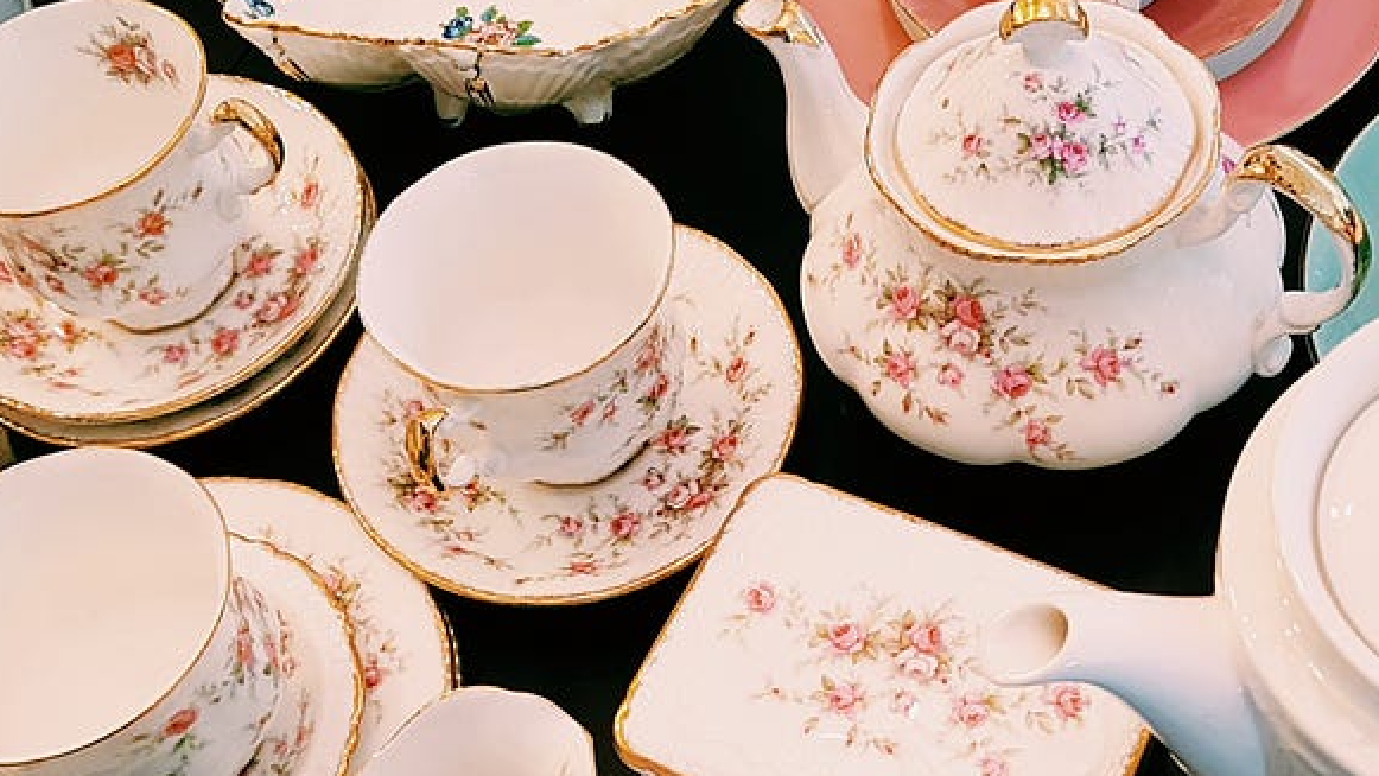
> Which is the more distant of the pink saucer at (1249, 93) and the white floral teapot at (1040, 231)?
Looks like the pink saucer.
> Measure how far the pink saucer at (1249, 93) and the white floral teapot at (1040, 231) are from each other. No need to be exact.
Best guess: 17 centimetres.
